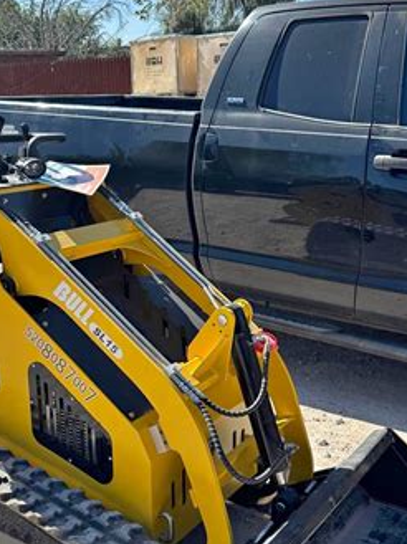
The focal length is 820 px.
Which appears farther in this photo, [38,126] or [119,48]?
[119,48]

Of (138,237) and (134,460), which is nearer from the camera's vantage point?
(134,460)

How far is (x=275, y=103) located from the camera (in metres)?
4.78

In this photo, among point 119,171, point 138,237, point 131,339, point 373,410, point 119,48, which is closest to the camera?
point 131,339

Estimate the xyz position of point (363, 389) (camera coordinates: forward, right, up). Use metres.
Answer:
(4.81, 0.94, -0.70)

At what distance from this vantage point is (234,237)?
4.94 m

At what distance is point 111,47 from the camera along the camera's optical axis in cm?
3283

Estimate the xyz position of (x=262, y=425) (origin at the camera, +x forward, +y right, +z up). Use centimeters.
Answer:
(278, 20, -53)

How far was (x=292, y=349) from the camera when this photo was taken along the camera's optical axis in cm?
549

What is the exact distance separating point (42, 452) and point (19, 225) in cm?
80

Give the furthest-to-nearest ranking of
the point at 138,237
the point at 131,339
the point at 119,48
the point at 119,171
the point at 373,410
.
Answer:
the point at 119,48 → the point at 119,171 → the point at 373,410 → the point at 138,237 → the point at 131,339

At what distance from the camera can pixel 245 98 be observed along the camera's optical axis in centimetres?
489

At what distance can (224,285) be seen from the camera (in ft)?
16.8

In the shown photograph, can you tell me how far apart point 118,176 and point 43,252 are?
9.01ft

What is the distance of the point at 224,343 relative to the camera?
2697 millimetres

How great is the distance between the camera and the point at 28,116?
19.1ft

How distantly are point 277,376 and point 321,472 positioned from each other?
395mm

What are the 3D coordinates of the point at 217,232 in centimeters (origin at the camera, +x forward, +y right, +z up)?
(502, 9, 24)

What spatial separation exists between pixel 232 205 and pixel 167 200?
529mm

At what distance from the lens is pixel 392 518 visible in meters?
3.19

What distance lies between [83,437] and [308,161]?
2319mm

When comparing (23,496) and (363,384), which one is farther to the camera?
(363,384)

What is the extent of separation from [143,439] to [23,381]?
0.52m
